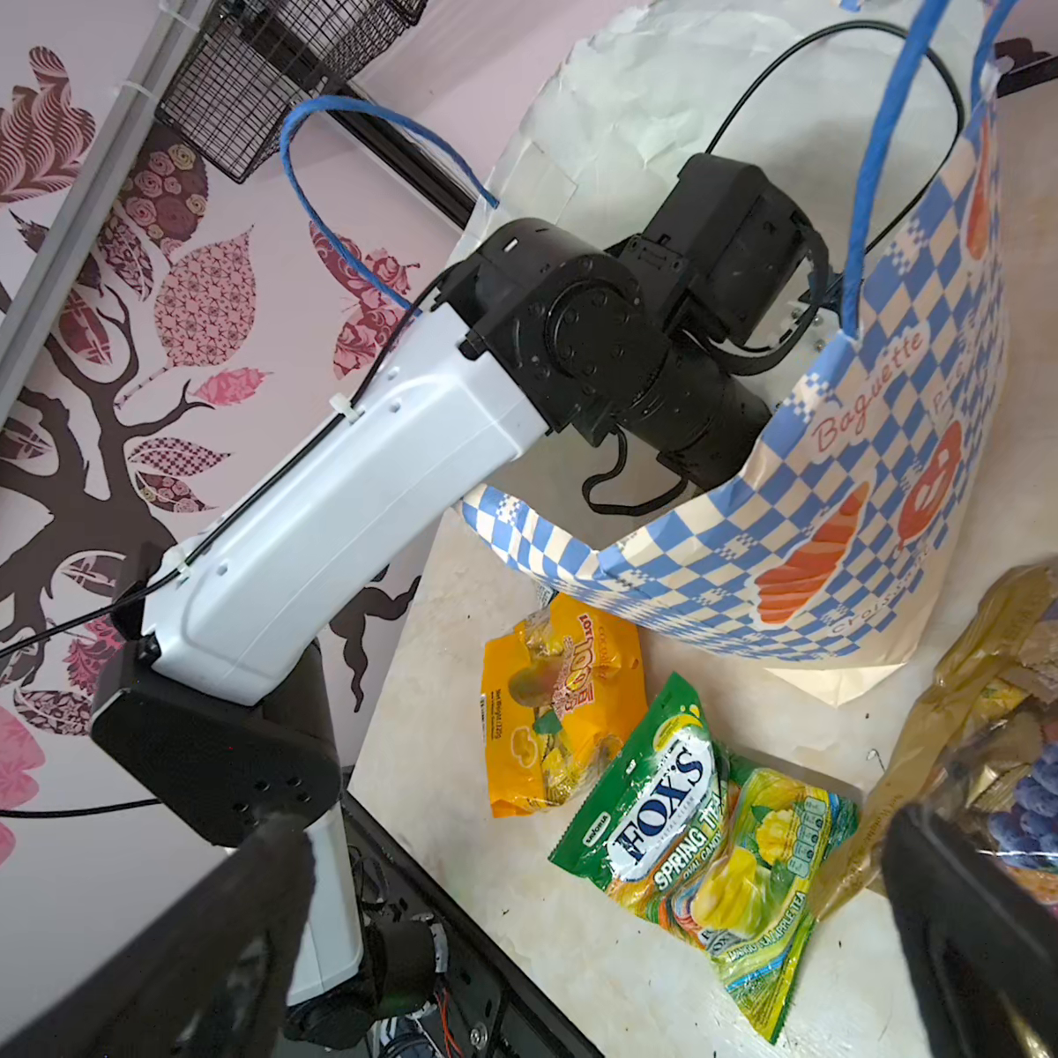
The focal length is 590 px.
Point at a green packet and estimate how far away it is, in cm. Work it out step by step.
Location: (700, 835)
Endpoints: (669, 931), (784, 775)
Span in pixels = √((784 - 669)² + (931 - 775)²) = 194 px
True span ≈ 11.8 cm
Depth = focal length × true span / span in pixels = 590 × 11.8 / 194 = 35.9 cm
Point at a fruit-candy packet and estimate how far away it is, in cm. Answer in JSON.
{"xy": [564, 699], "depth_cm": 45.9}
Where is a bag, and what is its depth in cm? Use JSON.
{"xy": [788, 570], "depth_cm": 21.4}
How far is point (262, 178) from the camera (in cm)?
66.2
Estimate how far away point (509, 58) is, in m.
0.621
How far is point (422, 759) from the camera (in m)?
0.649
